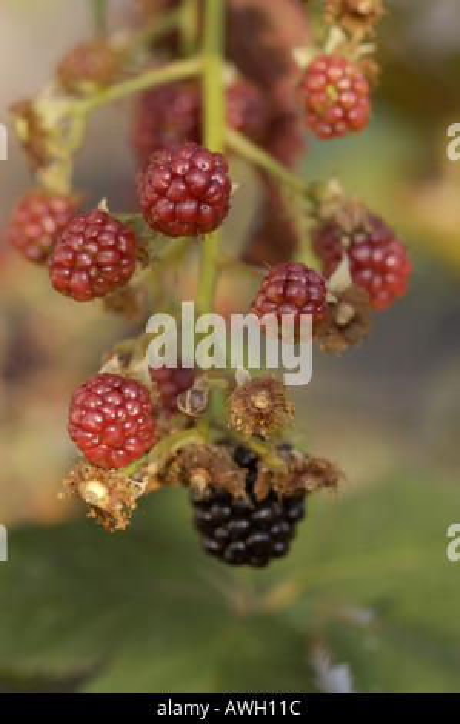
Find the true width of the unripe red berry at (x=185, y=190). Answer in m.
Answer: 0.014
open gripper how much for the ripe black blackberry? Answer in m.
Answer: 0.018
Can you estimate how long the dried flower remnant at (x=103, y=495) is? Answer in m.
Answer: 0.011
